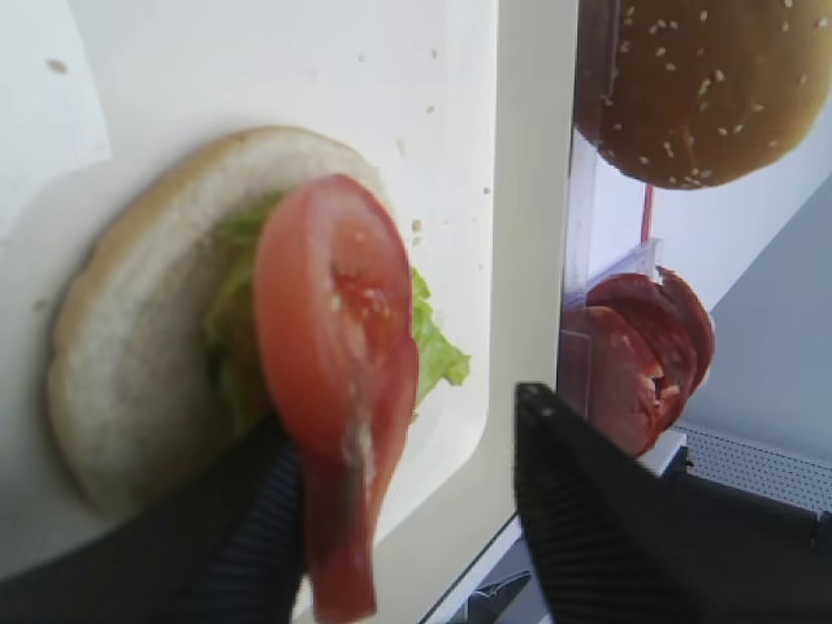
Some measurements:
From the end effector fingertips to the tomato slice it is 3 centimetres.
